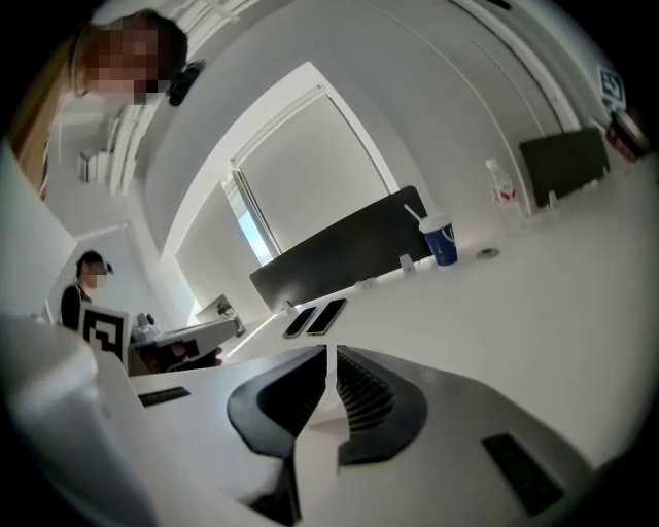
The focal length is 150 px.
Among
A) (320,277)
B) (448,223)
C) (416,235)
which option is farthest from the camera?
(320,277)

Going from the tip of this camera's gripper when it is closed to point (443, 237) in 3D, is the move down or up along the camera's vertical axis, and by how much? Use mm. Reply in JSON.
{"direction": "up", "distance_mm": 124}

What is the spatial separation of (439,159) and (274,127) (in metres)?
0.884

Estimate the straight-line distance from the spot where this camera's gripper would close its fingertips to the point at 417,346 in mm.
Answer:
210

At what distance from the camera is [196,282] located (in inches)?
52.27

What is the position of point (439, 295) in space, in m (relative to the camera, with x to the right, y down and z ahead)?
(0.242, 0.068, 0.299)

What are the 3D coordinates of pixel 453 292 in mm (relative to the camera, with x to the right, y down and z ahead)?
(266, 59, 279)

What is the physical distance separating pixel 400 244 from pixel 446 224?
0.162 meters

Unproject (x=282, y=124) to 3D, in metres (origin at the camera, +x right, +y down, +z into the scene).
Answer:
(-0.273, -0.826, 0.702)

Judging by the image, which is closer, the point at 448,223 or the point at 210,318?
the point at 448,223

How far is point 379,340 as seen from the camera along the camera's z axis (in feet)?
0.927

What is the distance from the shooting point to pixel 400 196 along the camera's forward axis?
42.4cm

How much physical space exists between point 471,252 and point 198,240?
1751mm

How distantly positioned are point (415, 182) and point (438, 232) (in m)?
0.236

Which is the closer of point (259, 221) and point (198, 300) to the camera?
point (259, 221)

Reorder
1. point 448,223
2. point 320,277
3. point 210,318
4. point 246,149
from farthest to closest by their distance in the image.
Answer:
point 210,318 > point 246,149 > point 320,277 > point 448,223

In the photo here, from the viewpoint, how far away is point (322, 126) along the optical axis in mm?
658

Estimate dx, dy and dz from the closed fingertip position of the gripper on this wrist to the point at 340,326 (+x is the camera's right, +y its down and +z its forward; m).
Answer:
(0.036, 0.110, 0.288)

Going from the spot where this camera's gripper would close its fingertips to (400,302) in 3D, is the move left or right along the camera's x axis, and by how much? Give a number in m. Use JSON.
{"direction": "right", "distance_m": 0.182}

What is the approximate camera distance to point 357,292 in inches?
21.11

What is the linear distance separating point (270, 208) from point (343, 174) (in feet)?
1.558

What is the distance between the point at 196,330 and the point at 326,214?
75.9cm

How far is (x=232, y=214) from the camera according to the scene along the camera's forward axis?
927 mm

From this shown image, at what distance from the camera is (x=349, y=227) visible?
0.507 m

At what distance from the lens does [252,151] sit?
800 mm

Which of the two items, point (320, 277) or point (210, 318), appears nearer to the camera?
point (320, 277)

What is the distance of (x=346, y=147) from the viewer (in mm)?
667
